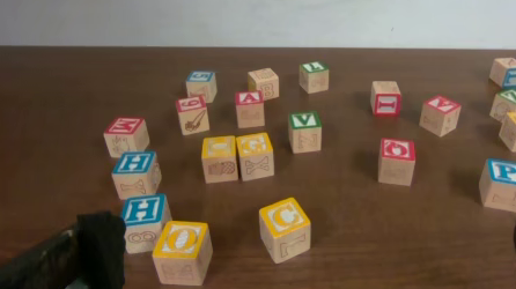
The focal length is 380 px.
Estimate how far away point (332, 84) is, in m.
0.523
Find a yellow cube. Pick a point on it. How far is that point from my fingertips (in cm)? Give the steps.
Where the fingertips would meet: at (304, 229), depth ≈ 9.5 cm
Yellow cube: at (282, 217), depth ≈ 27.5 cm
Forward = object depth - fingertip depth = 27.5 - 9.5 = 18.0 cm
Right of the fingertips ≈ -1.8 cm
Down from the fingertips ≈ 5.5 cm
Total distance = √(forward² + right² + down²) = √(18.0² + (-1.8)² + 5.5²) = 18.9 cm
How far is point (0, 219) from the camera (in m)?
0.314
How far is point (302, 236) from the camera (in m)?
0.275
